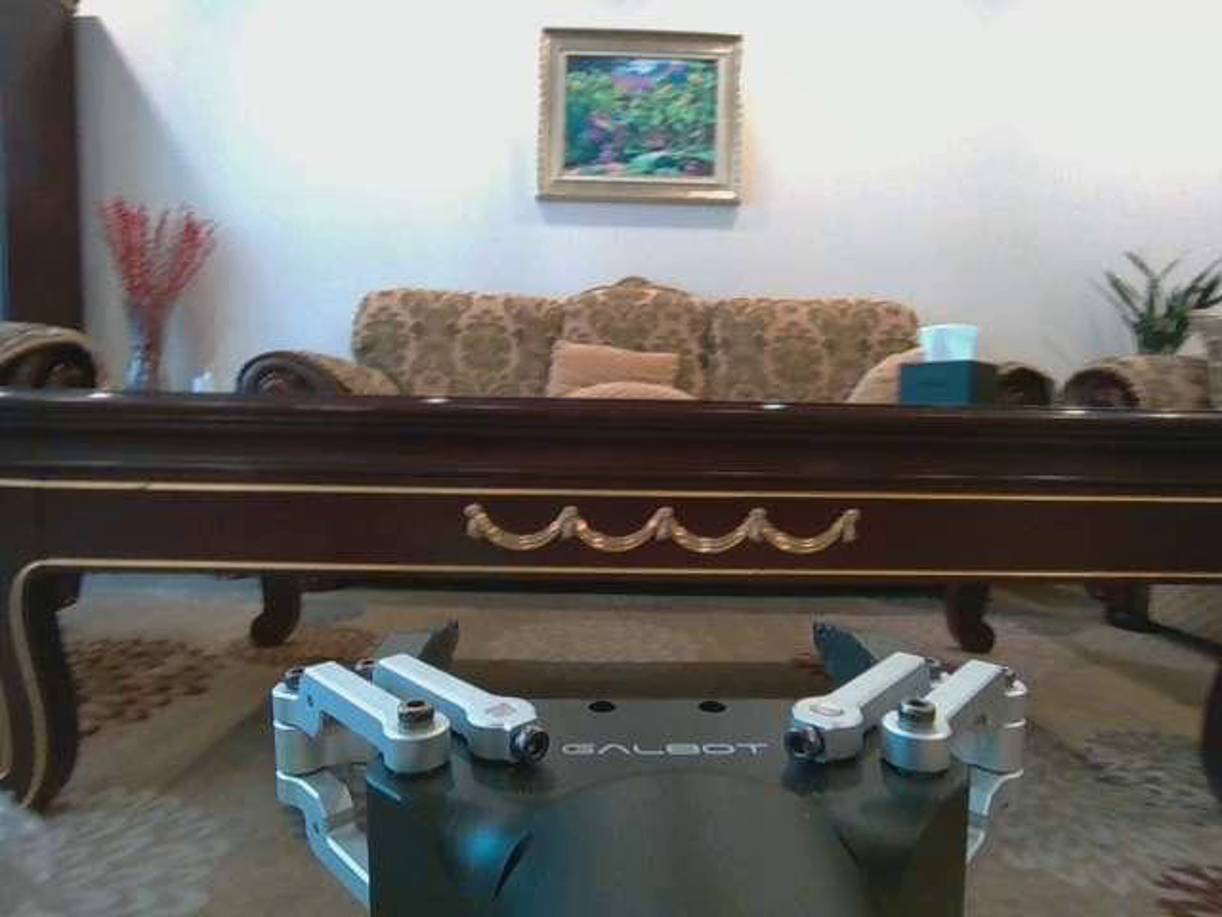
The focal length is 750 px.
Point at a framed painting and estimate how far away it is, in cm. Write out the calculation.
Location: (638, 106)
Edge pixels: (541, 114), (740, 118)
Span in pixels = sqrt((740 - 541)^2 + (118 - 114)^2) = 199 px
Actual span: about 78.5 cm
Distance from the camera = focal length * actual span / span in pixels = 750 * 78.5 / 199 = 295.9 cm
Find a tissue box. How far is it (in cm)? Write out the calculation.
Location: (951, 383)
Edge pixels: (900, 383), (995, 383)
Span in pixels = 995 - 900 = 95 px
Actual span: about 14.9 cm
Distance from the camera = focal length * actual span / span in pixels = 750 * 14.9 / 95 = 117.6 cm
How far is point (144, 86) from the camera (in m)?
2.932
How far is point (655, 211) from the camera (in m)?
2.976
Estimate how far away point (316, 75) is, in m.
2.937
